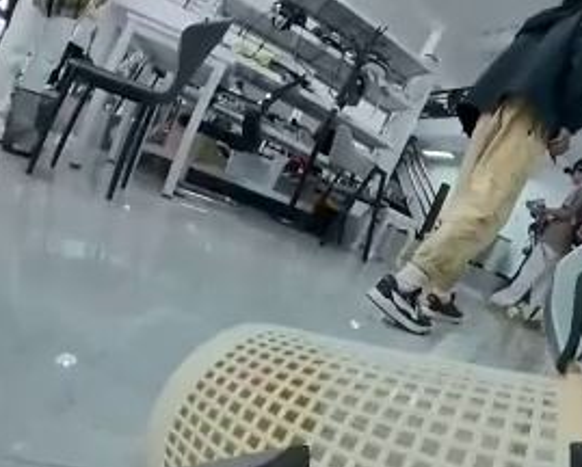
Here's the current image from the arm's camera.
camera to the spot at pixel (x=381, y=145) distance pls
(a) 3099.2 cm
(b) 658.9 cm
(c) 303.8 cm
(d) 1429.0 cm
c
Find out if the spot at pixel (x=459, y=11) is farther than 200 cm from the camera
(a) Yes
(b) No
a
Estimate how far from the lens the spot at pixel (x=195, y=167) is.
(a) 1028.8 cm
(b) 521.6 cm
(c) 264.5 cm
c
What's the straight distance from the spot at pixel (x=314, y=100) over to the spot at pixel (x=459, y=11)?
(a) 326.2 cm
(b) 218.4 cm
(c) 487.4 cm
b
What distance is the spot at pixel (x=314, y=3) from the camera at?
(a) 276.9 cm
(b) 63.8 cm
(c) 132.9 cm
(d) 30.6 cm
a
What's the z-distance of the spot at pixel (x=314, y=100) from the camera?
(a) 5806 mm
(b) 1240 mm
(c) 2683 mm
c
